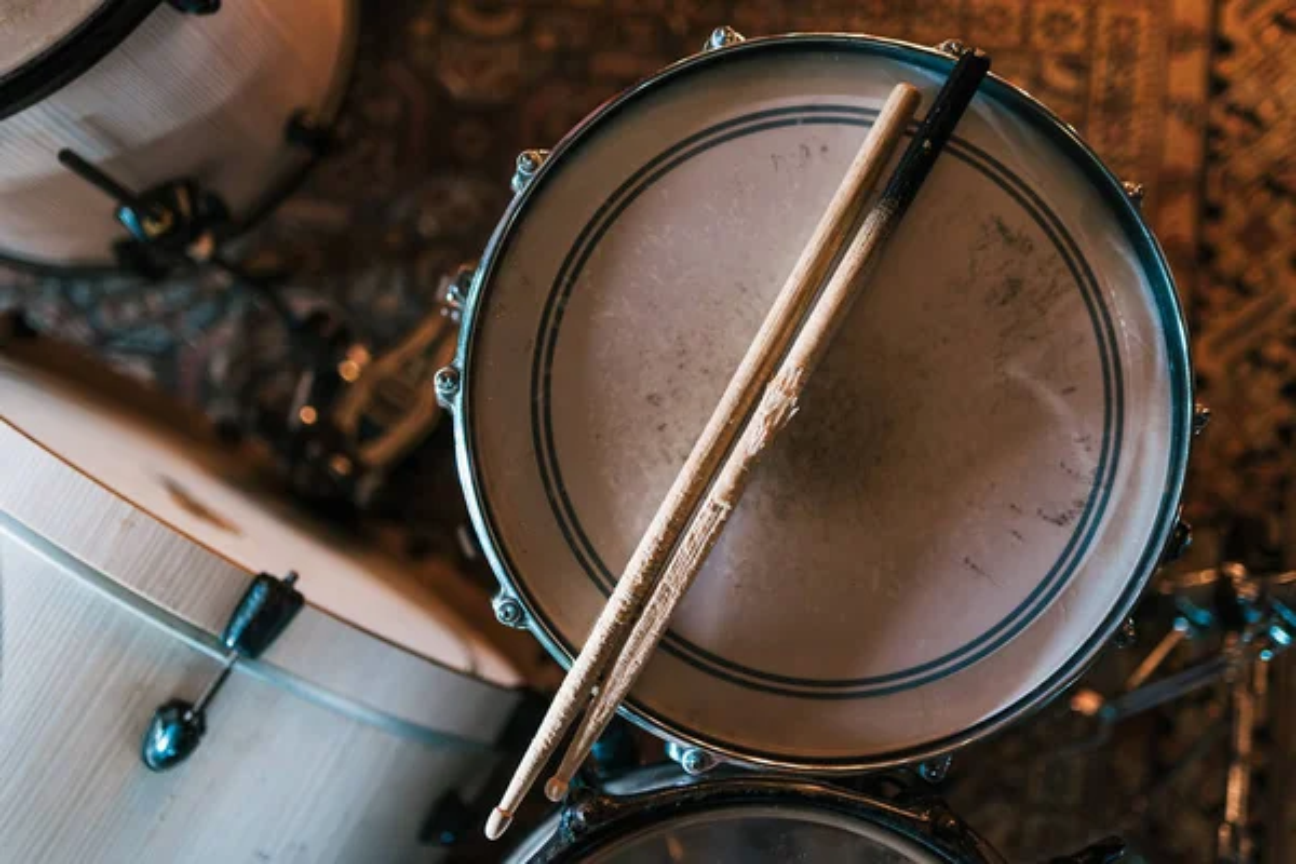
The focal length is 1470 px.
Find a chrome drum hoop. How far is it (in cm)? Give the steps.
Position in the image: (1128, 223)
Endpoints: (454, 417), (1186, 366)
Apparent size = √((1186 − 454)² + (417 − 366)²) = 734 px
Physical size ≈ 35.6 cm
Depth = focal length × physical size ÷ apparent size = 1470 × 35.6 ÷ 734 = 71.3 cm
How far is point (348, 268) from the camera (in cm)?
109.1
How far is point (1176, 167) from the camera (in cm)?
105.4
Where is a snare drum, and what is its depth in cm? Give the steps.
Position in the image: (893, 437)
Endpoints: (504, 223), (1145, 579)
Apparent size = √((1145 − 504)² + (579 − 223)²) = 733 px
Physical size ≈ 36.4 cm
Depth = focal length × physical size ÷ apparent size = 1470 × 36.4 ÷ 733 = 73.0 cm
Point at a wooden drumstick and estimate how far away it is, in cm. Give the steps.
Position in the image: (713, 448)
Endpoints: (493, 837), (908, 85)
Apparent size = √((908 − 493)² + (837 − 85)²) = 859 px
Physical size ≈ 40.1 cm
Depth = focal length × physical size ÷ apparent size = 1470 × 40.1 ÷ 859 = 68.6 cm
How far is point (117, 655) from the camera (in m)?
0.71
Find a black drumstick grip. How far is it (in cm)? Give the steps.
Position in the image: (934, 132)
Endpoints: (891, 212), (981, 52)
Apparent size = √((981 − 891)² + (212 − 52)²) = 184 px
Physical size ≈ 8.7 cm
Depth = focal length × physical size ÷ apparent size = 1470 × 8.7 ÷ 184 = 69.5 cm
